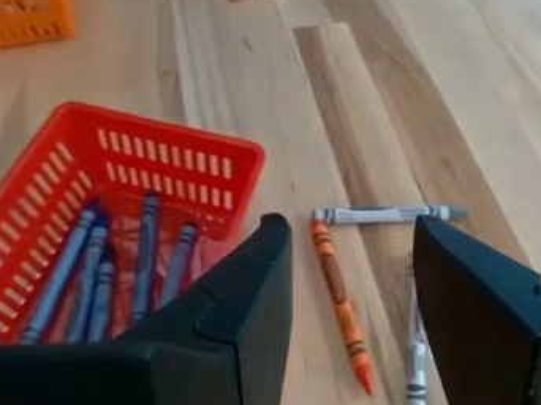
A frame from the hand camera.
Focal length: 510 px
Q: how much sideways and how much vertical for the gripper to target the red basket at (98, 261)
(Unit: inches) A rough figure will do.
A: left 5 inches; down 4 inches
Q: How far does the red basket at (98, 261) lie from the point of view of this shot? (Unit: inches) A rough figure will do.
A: around 10 inches
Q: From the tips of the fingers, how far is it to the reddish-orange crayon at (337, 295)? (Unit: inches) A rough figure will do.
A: around 6 inches
